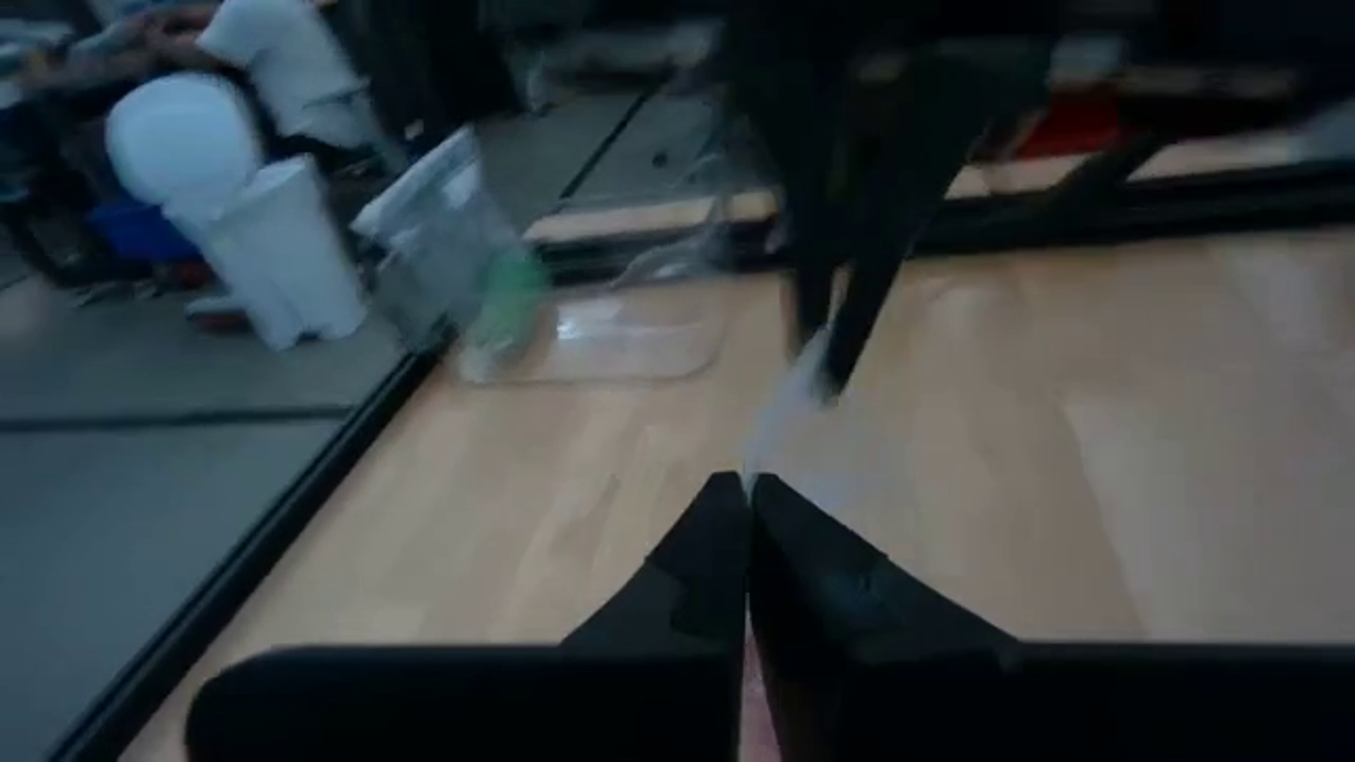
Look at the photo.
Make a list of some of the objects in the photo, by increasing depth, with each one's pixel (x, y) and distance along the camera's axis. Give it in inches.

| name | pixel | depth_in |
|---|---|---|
| clear plastic bag | [843, 456] | 15.9 |
| clear plastic tray | [640, 333] | 21.9 |
| green plastic bottle | [517, 284] | 23.4 |
| clear plastic bag | [699, 252] | 24.3 |
| white trash can | [276, 246] | 87.7 |
| blue bin | [136, 231] | 100.8 |
| red object | [187, 276] | 115.3 |

